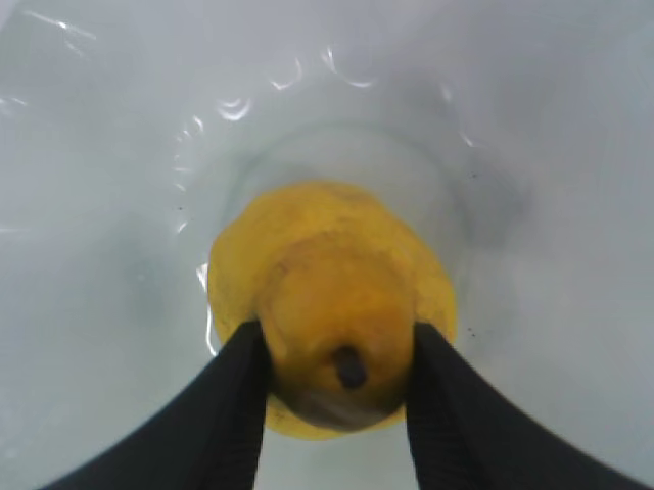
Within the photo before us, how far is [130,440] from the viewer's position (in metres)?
0.074

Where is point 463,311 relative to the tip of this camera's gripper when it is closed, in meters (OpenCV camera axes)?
(0.046, -0.002, 0.057)

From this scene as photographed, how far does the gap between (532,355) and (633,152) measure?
6.9 centimetres

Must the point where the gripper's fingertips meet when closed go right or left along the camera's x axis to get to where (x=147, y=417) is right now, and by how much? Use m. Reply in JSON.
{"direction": "left", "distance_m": 0.058}

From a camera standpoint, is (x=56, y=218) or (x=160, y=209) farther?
(x=160, y=209)

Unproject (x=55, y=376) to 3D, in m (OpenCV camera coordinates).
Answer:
(-0.076, 0.041, 0.141)

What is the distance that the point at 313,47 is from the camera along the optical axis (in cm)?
17.2

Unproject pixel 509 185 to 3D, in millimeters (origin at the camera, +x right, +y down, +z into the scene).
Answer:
(63, -15, 174)

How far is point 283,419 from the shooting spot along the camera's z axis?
120 millimetres

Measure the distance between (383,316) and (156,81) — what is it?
0.110 meters

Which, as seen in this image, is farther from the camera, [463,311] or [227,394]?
[463,311]

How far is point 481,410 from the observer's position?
0.263 ft

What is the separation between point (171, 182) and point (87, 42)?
0.170 ft

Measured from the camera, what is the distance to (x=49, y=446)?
136 mm

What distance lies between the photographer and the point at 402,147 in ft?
0.596

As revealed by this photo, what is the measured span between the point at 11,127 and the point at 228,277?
72 millimetres

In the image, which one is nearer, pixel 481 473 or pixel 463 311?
pixel 481 473

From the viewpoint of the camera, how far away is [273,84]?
0.177 m

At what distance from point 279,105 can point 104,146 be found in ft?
0.197

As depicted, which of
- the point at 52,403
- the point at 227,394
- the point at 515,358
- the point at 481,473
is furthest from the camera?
the point at 515,358

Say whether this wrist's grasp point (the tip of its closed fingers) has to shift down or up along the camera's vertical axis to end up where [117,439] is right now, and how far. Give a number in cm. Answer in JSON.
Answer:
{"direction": "down", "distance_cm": 2.9}

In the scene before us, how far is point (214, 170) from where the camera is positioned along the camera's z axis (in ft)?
0.599

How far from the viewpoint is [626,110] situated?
0.140m

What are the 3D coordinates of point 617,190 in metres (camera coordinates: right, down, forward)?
(0.085, -0.011, 0.148)

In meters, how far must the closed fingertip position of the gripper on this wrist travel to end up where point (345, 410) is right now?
0.026

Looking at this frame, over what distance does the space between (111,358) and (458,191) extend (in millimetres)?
127

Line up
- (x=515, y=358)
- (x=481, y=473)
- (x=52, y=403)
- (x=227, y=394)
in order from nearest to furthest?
(x=481, y=473) → (x=227, y=394) → (x=52, y=403) → (x=515, y=358)
